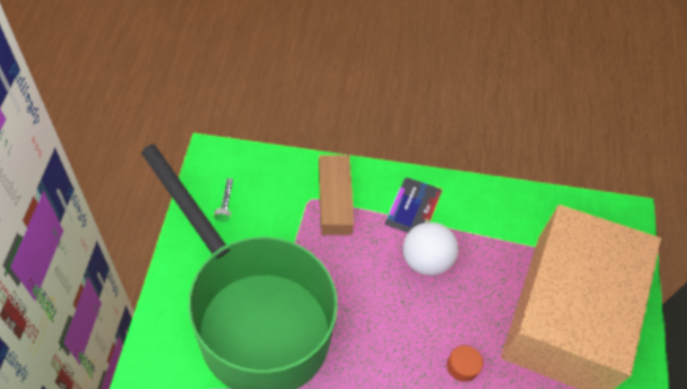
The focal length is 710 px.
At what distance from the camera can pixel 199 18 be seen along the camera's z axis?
2.47 metres

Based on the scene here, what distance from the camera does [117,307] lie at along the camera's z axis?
5.161 ft

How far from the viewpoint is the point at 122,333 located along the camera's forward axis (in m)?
1.64

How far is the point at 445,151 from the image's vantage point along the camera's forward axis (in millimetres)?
2207

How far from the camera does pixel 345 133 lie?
222.4cm

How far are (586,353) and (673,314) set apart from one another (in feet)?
1.64

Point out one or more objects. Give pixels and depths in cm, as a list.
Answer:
- block (334, 196): 96.3 cm
- card (413, 205): 99.8 cm
- pot (254, 303): 89.5 cm
- ball (430, 249): 89.1 cm

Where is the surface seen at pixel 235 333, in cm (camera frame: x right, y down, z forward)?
(-13.4, 17.3, 87.0)

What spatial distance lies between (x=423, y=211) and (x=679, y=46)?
1839 millimetres

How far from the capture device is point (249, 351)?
85.8 centimetres

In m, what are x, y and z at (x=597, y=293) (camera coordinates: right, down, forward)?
(0.278, 0.112, 0.853)

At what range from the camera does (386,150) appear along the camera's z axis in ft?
7.21

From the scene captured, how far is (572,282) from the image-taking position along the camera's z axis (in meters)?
0.86
